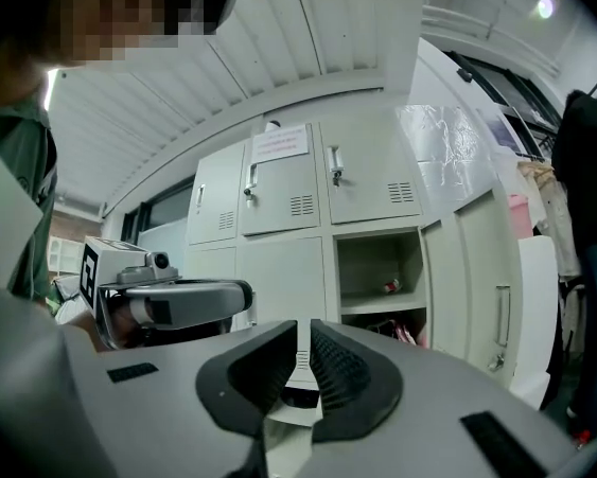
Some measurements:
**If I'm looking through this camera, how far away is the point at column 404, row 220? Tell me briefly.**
37.8 centimeters or so.

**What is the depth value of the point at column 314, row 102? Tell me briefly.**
113.9 centimeters from the camera.

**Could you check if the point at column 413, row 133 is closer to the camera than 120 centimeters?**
yes

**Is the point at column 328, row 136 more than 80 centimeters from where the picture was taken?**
no

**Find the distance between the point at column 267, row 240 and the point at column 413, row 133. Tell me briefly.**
roughly 68.7 centimeters

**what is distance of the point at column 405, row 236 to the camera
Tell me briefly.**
Looks like 57.7 centimeters.

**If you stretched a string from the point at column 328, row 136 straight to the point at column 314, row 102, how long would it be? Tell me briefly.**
I get 104.8 centimeters.

